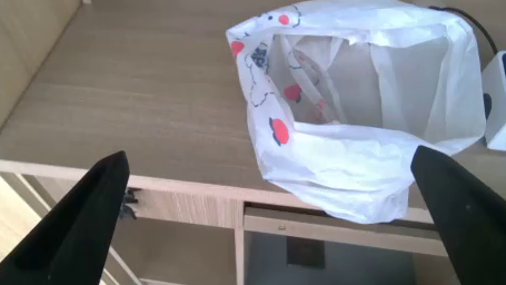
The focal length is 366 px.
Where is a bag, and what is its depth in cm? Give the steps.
Pixel: (357, 115)
Edge pixels: (249, 134), (481, 79)
Apparent size = √((481 - 249)² + (134 - 79)²) = 238 px
Physical size ≈ 27.9 cm
Depth = focal length · physical size / apparent size = 366 · 27.9 / 238 = 42.9 cm
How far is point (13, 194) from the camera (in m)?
0.532
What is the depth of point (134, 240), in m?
0.932
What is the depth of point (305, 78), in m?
0.482
